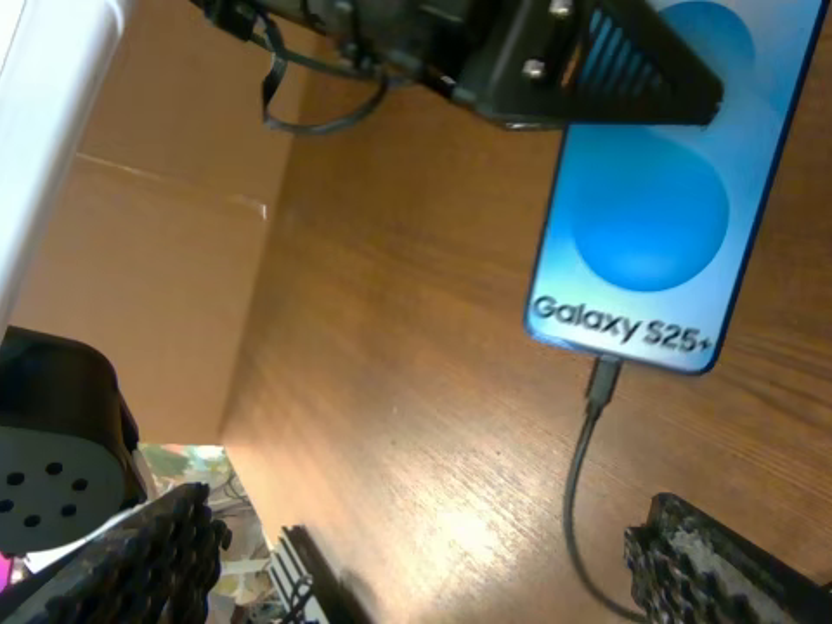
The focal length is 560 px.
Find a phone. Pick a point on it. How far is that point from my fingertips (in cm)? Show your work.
Where the fingertips would meet: at (430, 516), depth ~ 9.5 cm
Phone: at (663, 188), depth ~ 20.5 cm
Forward = object depth - fingertip depth = 20.5 - 9.5 = 11.0 cm
Right of the fingertips ~ 8.4 cm
Down from the fingertips ~ -7.9 cm
Total distance = sqrt(forward**2 + right**2 + down**2) = sqrt(11.0**2 + 8.4**2 + (-7.9)**2) = 15.9 cm
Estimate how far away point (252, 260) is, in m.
0.90
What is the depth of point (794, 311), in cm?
26.3
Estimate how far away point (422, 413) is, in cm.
48.5
